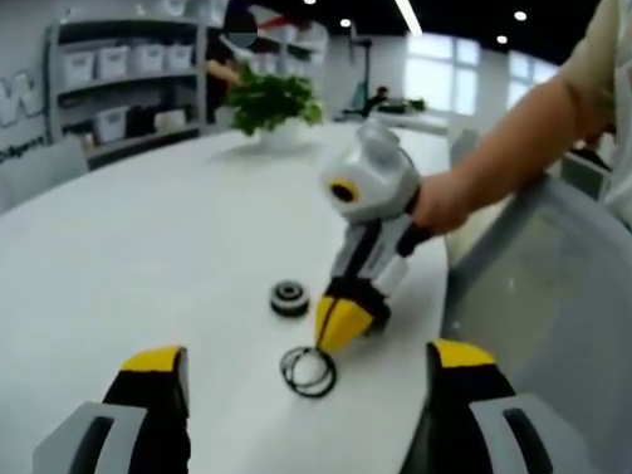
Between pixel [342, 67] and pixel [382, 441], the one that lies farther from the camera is pixel [342, 67].
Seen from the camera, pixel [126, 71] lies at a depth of 56.0 inches.
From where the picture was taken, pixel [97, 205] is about 19.9 inches away.
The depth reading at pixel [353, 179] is 8.5 inches.
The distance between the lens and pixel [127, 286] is 11.3 inches.
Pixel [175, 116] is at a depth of 81.9 inches.
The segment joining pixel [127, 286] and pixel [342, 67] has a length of 209.6 inches.
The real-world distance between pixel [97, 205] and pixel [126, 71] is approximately 71.5 inches.
